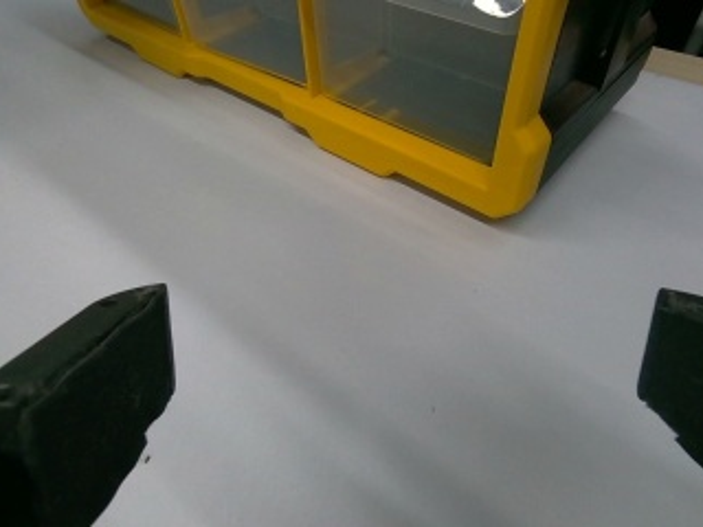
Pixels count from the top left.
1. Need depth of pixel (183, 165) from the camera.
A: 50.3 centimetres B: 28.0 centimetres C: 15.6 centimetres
B
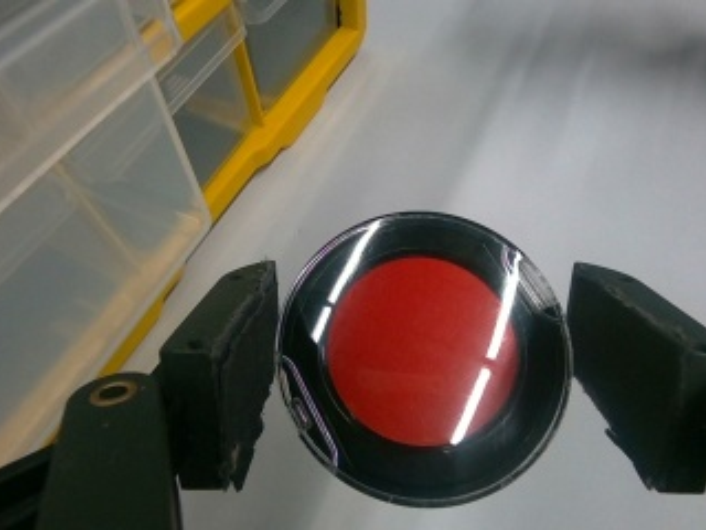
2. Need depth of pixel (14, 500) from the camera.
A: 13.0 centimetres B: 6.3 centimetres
B
